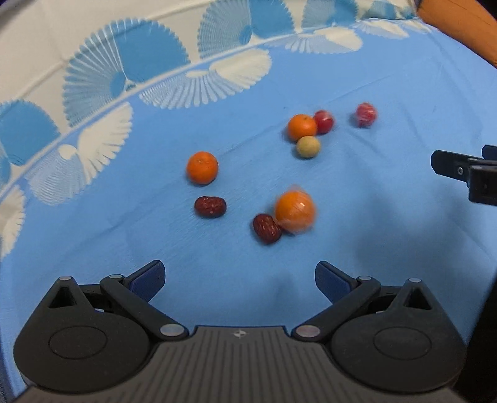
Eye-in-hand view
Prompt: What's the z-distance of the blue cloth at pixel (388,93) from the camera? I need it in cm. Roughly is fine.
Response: Close to 30 cm.

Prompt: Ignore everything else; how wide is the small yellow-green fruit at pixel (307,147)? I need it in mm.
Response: Around 29 mm across.

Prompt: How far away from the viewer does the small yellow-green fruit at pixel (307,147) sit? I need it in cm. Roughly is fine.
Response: I'd estimate 25 cm.

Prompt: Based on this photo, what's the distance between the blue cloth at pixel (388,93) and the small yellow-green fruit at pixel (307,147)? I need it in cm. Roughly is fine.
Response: 22 cm

